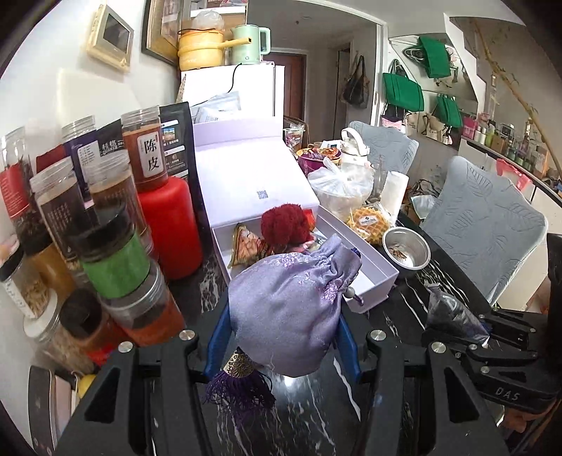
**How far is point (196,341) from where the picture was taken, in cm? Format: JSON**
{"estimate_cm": 7.3}

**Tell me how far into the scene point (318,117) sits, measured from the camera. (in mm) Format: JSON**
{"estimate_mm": 3127}

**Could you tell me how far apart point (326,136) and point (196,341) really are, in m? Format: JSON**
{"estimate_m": 3.531}

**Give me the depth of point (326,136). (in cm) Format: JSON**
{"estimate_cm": 309.9}

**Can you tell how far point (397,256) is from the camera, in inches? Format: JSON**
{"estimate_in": 14.7}

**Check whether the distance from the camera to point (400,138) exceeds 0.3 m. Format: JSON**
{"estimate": true}

